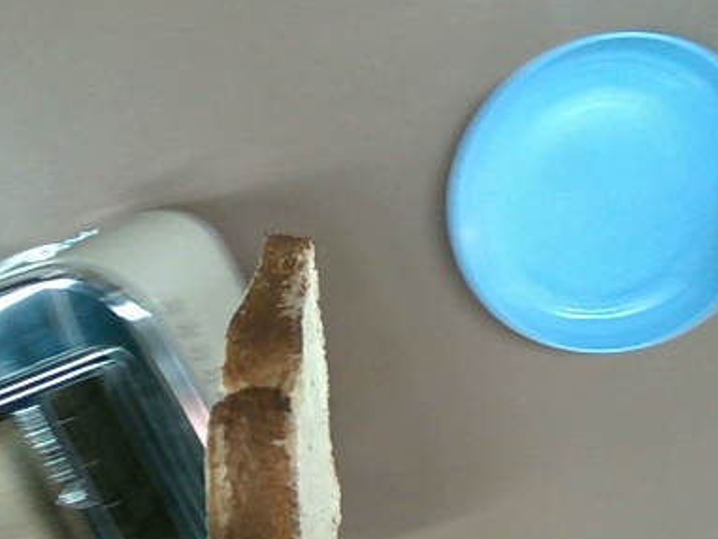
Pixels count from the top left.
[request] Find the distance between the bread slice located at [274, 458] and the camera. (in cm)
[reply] About 12.6 cm from the camera.
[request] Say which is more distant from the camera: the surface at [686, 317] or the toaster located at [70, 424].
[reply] The surface at [686, 317] is the farther one.
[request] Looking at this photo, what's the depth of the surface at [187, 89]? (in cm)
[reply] Approximately 47.1 cm.
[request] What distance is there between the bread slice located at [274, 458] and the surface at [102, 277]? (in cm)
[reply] Roughly 21.8 cm in a straight line.
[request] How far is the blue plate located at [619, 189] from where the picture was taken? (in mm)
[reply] Roughly 478 mm from the viewpoint.
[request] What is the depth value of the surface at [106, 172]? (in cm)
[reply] I'd estimate 48.2 cm.
